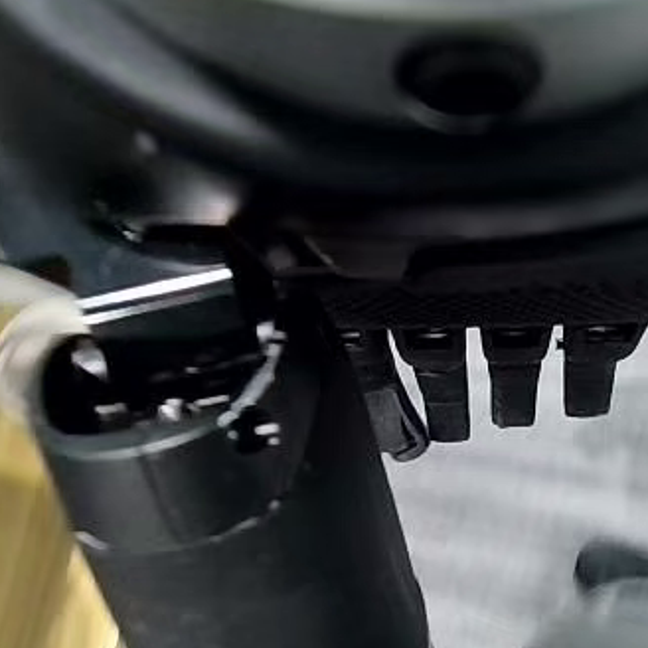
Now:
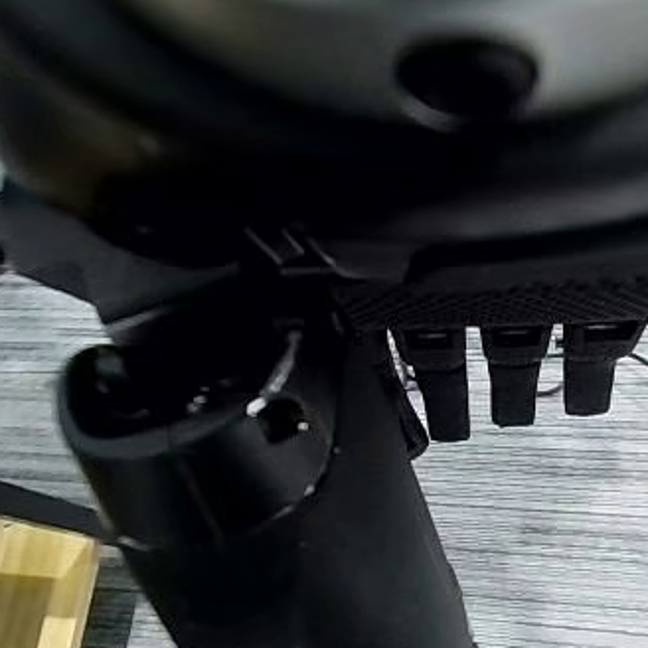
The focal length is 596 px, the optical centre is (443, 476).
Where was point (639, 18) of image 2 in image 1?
on the gripper
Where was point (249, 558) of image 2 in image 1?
on the gripper
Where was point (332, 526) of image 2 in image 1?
on the gripper
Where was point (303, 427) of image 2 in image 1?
on the gripper
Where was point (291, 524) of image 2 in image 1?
on the gripper
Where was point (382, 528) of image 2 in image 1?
on the gripper
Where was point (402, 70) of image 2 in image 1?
on the gripper
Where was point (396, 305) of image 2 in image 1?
on the gripper
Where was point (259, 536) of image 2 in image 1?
on the gripper
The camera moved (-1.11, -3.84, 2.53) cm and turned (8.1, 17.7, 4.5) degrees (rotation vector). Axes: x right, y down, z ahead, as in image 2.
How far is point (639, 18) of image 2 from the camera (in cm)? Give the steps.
Match in image 1: it moves with the camera, so can't triangulate
Depth ≈ 4.0 cm
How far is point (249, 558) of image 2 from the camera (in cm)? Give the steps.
Match in image 1: it moves with the camera, so can't triangulate
Depth ≈ 6.5 cm
